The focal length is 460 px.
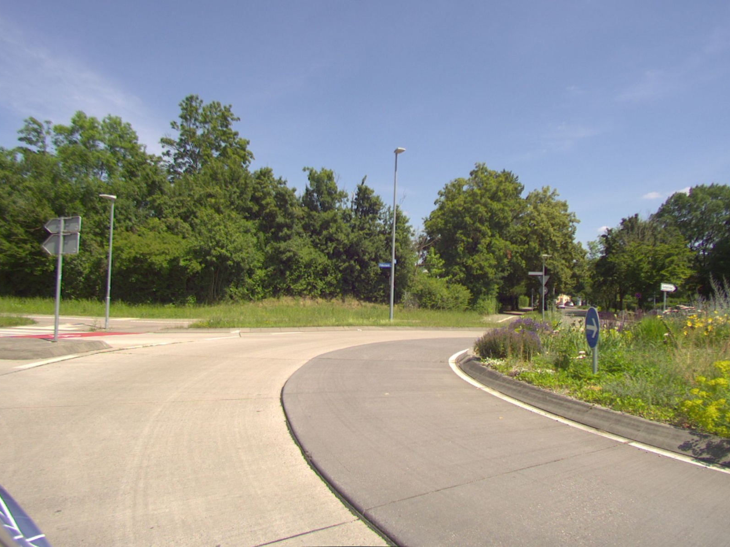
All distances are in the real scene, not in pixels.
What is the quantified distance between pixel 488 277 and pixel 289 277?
2335cm

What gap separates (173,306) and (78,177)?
10817mm

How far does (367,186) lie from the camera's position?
3334 cm

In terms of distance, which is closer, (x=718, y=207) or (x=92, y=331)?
(x=92, y=331)

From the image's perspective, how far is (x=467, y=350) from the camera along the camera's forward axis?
11429 mm

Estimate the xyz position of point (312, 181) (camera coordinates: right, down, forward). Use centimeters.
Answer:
(-388, -662, 3350)

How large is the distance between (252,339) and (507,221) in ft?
124

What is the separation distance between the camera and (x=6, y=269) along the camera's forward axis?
94.4 feet

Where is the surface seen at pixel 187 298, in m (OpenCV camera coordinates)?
(-11.16, 1.52, 28.47)

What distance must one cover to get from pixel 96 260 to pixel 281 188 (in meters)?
12.4

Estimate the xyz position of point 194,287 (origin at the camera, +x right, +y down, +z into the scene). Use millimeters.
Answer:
(-10900, 896, 28856)

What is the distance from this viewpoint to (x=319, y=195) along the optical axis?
34694 millimetres

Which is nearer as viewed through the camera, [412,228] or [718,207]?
[412,228]

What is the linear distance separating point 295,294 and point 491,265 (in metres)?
22.3

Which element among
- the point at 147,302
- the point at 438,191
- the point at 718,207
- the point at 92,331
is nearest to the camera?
the point at 92,331

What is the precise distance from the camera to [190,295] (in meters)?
28.8

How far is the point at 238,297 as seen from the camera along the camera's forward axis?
2953 centimetres

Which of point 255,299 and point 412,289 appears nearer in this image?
point 255,299

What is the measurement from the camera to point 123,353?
34.2 ft

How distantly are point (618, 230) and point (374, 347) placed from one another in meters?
67.8

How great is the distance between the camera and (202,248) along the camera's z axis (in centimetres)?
2762

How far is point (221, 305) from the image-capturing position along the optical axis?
29201mm

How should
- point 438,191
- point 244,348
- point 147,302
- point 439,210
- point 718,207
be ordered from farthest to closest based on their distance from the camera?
point 718,207 → point 439,210 → point 438,191 → point 147,302 → point 244,348
